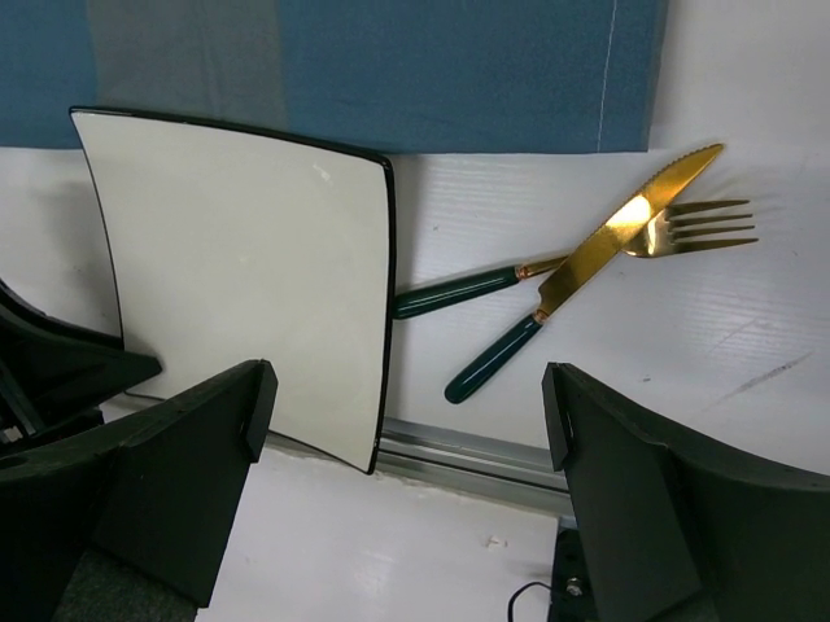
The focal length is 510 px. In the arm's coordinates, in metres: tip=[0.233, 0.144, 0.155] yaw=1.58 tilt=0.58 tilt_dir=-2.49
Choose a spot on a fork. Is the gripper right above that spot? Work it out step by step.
Fork: pixel (480, 284)
Spot straight below the gripper: (516, 243)
Error right in the image ~ -0.017 m
Error up in the image ~ -0.024 m
Image right, in the arm's axes = (cos(yaw), sin(yaw)) = (cos(1.58), sin(1.58)) = (-0.009, 1.000)
Image up, in the arm's axes = (-sin(yaw), cos(yaw)) = (-1.000, -0.009)
Move = error right * image right + error up * image up = -0.017 * (-0.009, 1.000) + (-0.024) * (-1.000, -0.009) = (0.024, -0.017) m
Target = tip + move = (0.233, 0.144) + (0.024, -0.017) = (0.257, 0.127) m
Length of the move = sqrt(0.024**2 + (-0.017)**2) = 0.029 m
Lined up (within 0.02 m)? 0.029 >= 0.02, so no
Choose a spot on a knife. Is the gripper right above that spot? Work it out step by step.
Knife: pixel (499, 357)
Spot straight below the gripper: (516, 243)
Error right in the image ~ -0.004 m
Error up in the image ~ -0.067 m
Image right, in the arm's axes = (cos(yaw), sin(yaw)) = (cos(1.58), sin(1.58)) = (-0.009, 1.000)
Image up, in the arm's axes = (-sin(yaw), cos(yaw)) = (-1.000, -0.009)
Move = error right * image right + error up * image up = -0.004 * (-0.009, 1.000) + (-0.067) * (-1.000, -0.009) = (0.067, -0.003) m
Target = tip + move = (0.233, 0.144) + (0.067, -0.003) = (0.300, 0.141) m
Length of the move = sqrt(0.067**2 + (-0.003)**2) = 0.067 m
Lined up (within 0.02 m)? 0.067 >= 0.02, so no
